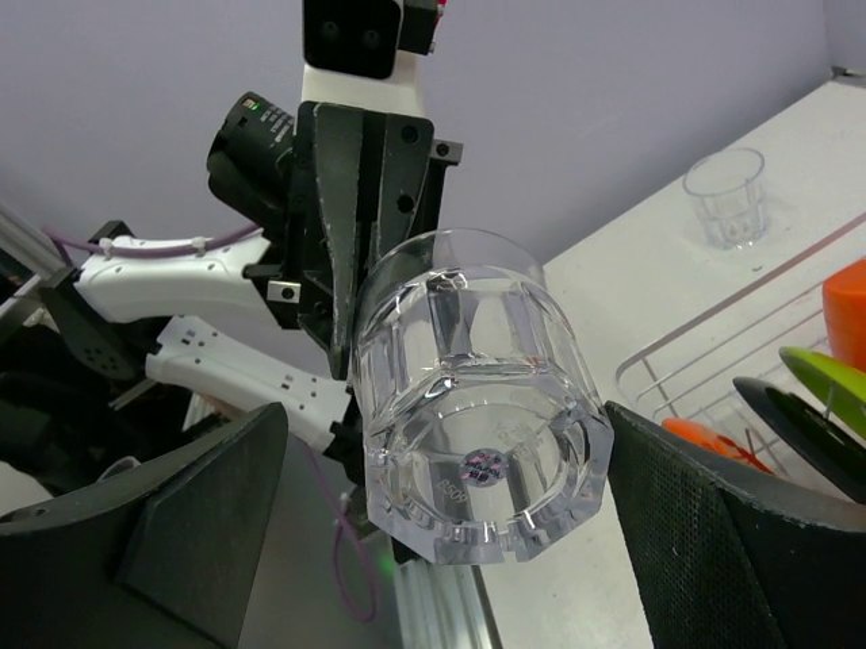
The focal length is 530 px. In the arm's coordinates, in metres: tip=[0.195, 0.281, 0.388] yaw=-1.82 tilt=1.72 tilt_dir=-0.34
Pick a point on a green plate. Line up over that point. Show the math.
Green plate: at (816, 371)
Going straight down, the gripper lands at: (438, 396)
Error right in the image ≈ 0.142 m
Error up in the image ≈ 0.140 m
Image right, in the arm's axes = (cos(yaw), sin(yaw)) = (cos(-1.82), sin(-1.82)) = (-0.247, -0.969)
Image up, in the arm's axes = (-sin(yaw), cos(yaw)) = (0.969, -0.247)
Move = error right · image right + error up · image up = 0.142 · (-0.247, -0.969) + 0.140 · (0.969, -0.247) = (0.101, -0.172) m
Goal = tip + move = (0.195, 0.281) + (0.101, -0.172) = (0.296, 0.109) m
Distance to move = √(0.101² + (-0.172)²) = 0.199 m
Lined up to begin with (within 0.02 m)? 0.199 ≥ 0.02, so no
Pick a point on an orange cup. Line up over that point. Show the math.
Orange cup: at (846, 287)
Going straight down, the gripper lands at: (438, 396)
Error right in the image ≈ 0.196 m
Error up in the image ≈ 0.212 m
Image right, in the arm's axes = (cos(yaw), sin(yaw)) = (cos(-1.82), sin(-1.82)) = (-0.247, -0.969)
Image up, in the arm's axes = (-sin(yaw), cos(yaw)) = (0.969, -0.247)
Move = error right · image right + error up · image up = 0.196 · (-0.247, -0.969) + 0.212 · (0.969, -0.247) = (0.157, -0.242) m
Goal = tip + move = (0.195, 0.281) + (0.157, -0.242) = (0.352, 0.039) m
Distance to move = √(0.157² + (-0.242)²) = 0.288 m
Lined up to begin with (within 0.02 m)? 0.288 ≥ 0.02, so no
